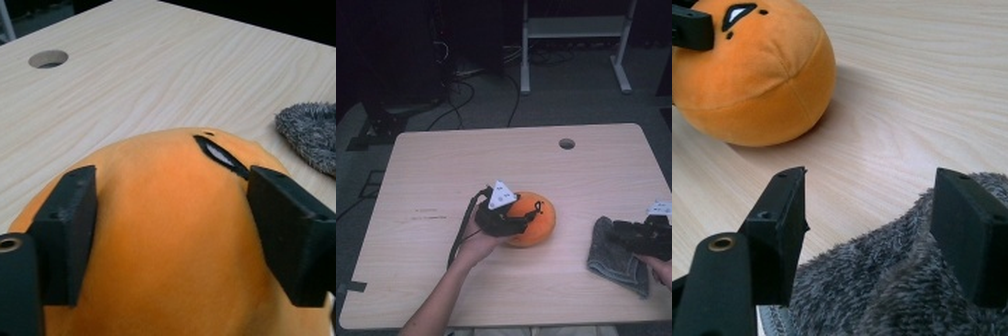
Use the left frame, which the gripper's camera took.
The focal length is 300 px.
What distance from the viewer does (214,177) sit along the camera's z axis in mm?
99

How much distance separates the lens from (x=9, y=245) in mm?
64

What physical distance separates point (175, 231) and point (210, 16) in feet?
1.514

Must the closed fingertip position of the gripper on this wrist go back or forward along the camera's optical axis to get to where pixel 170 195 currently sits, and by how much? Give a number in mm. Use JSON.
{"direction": "back", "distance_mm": 22}

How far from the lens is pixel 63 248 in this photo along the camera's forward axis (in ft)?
0.227

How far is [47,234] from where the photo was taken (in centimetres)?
6.8

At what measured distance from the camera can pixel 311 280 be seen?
0.248 feet

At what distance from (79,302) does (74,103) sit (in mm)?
260

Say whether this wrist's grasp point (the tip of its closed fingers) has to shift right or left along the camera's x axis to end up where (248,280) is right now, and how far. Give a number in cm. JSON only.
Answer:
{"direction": "right", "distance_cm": 2.1}

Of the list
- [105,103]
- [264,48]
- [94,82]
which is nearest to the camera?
[105,103]

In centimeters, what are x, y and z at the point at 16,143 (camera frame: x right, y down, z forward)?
(-13.8, -2.2, 26.5)

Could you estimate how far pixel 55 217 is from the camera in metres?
0.070

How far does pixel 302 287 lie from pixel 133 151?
0.068 meters

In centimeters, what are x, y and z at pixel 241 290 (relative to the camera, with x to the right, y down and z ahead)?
(2.0, 3.4, 8.5)

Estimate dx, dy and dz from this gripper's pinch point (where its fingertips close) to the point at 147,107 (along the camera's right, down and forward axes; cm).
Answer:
(-2.2, -6.9, 19.2)

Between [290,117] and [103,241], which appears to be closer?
[103,241]

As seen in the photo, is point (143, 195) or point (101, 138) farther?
point (101, 138)

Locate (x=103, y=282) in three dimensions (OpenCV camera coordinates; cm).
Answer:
(-1.8, 3.2, 8.3)

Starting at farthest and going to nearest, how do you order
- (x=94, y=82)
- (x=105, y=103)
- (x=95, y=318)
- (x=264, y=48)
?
(x=264, y=48) > (x=94, y=82) > (x=105, y=103) > (x=95, y=318)

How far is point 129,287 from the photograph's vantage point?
0.267 ft

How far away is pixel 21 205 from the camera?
0.721 feet

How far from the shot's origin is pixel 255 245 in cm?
9.2

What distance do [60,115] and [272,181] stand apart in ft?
0.824

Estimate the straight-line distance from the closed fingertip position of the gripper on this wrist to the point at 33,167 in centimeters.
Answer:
17.4

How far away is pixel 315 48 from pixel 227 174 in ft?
1.237
